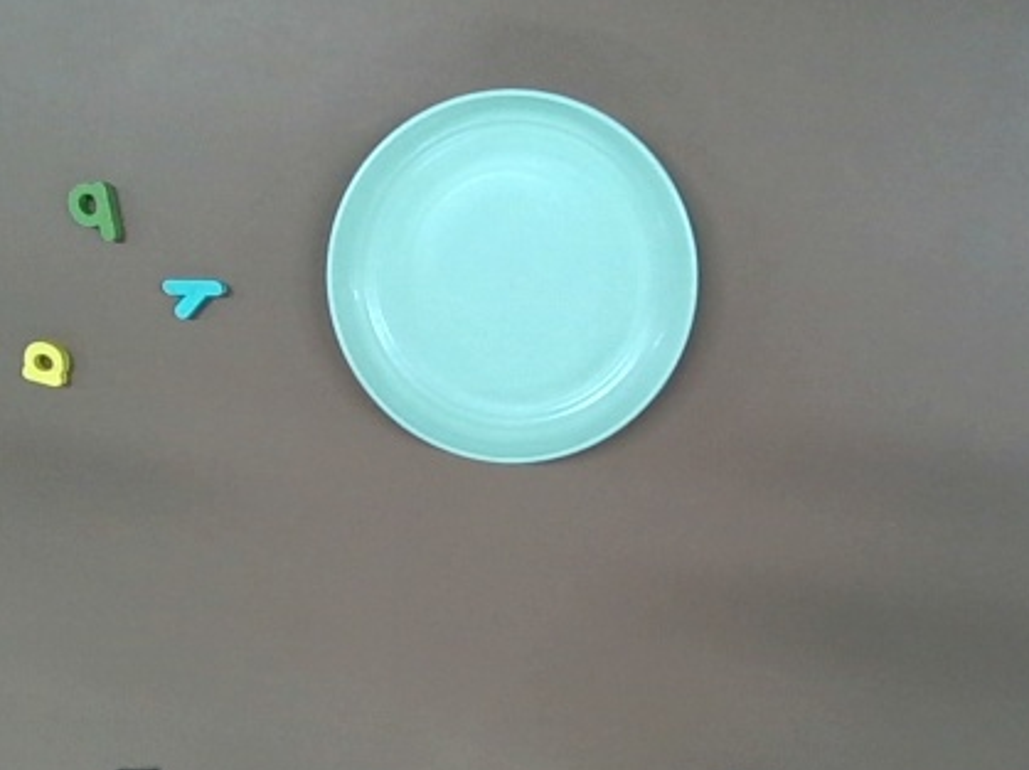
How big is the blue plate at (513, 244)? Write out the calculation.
True size: about 19.9 cm
Opposite edges: (512, 92), (512, 461)
Size in pixels = 461 - 92 = 369 px
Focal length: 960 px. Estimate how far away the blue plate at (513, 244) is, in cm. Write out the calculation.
Depth = focal length * true size / size in pixels = 960 * 19.9 / 369 = 51.8 cm
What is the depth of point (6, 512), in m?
0.598
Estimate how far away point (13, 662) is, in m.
0.625
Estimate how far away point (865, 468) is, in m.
0.547
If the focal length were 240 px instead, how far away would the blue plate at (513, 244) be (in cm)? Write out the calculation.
Depth = focal length * true size / size in pixels = 240 * 19.9 / 369 = 12.9 cm
